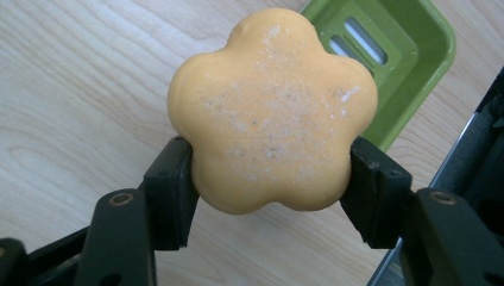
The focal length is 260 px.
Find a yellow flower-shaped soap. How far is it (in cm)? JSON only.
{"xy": [271, 99], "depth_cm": 7.4}
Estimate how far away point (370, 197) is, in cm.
7.6
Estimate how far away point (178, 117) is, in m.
0.07
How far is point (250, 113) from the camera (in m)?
0.07
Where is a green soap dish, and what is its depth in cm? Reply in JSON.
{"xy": [392, 32], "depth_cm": 18.4}
